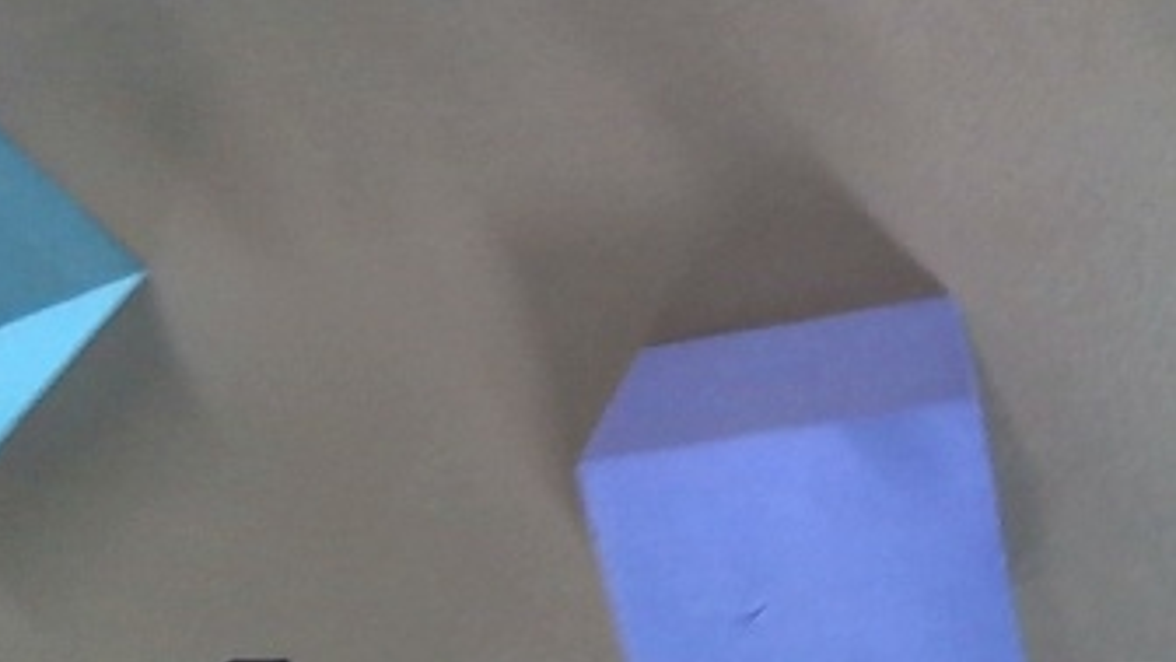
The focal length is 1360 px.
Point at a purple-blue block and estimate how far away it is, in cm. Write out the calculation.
Position in the image: (789, 481)
Opposite edges: (610, 599), (999, 533)
Size in the image = sqrt((999 - 610)^2 + (599 - 533)^2) = 395 px
True size: about 5.9 cm
Distance from the camera = focal length * true size / size in the image = 1360 * 5.9 / 395 = 20.3 cm
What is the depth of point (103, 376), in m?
0.264
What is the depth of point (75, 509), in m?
0.270
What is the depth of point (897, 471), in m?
0.199
